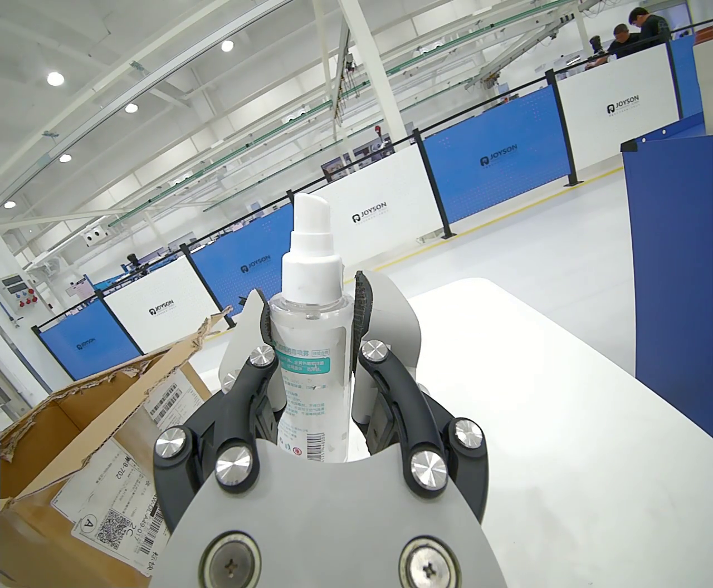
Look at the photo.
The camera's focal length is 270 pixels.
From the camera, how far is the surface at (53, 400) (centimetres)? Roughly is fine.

43 cm

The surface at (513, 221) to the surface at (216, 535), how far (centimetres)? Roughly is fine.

328 cm

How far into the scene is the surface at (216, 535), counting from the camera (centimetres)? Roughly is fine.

5 cm

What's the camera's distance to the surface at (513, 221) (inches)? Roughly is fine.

106 in

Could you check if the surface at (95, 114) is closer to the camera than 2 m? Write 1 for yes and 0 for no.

0

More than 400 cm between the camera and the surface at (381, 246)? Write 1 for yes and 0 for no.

0

